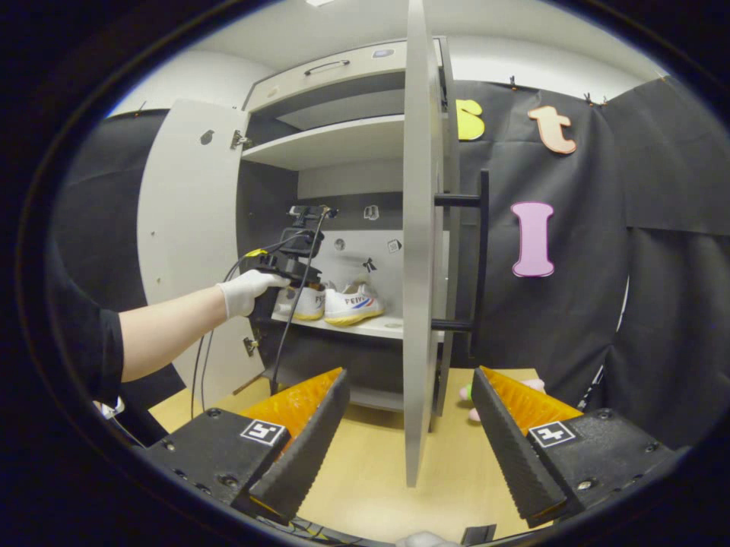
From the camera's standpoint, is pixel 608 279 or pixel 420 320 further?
pixel 608 279

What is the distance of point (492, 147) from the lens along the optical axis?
2.370ft

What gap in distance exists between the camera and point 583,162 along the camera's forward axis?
0.56 m

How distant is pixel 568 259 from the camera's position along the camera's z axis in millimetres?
675

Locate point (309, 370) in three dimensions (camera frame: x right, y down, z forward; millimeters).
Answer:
(-162, 298, 613)

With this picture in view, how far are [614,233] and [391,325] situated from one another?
37.90 inches

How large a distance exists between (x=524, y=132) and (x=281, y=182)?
0.93m

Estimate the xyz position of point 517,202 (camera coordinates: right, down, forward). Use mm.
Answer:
(544, -306, 727)

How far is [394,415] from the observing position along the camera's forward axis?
0.55m

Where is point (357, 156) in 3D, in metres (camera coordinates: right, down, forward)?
(-0.036, -0.372, 0.615)

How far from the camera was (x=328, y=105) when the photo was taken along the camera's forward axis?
1.656ft

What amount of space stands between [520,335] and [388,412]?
62.8cm

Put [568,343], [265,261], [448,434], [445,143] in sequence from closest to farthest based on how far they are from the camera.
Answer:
[445,143] → [265,261] → [448,434] → [568,343]

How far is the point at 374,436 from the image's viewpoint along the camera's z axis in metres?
0.47

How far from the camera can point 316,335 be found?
2.736 feet

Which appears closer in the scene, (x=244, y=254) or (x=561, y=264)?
(x=244, y=254)

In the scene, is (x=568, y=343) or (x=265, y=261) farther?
(x=568, y=343)

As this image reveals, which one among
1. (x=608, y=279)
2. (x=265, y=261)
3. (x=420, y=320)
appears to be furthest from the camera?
(x=608, y=279)

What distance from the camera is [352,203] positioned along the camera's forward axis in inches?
28.22

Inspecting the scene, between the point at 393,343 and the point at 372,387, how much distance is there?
0.775ft

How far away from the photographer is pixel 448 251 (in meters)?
0.37

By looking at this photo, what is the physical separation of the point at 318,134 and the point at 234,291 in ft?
1.23

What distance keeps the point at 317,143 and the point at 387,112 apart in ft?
0.92
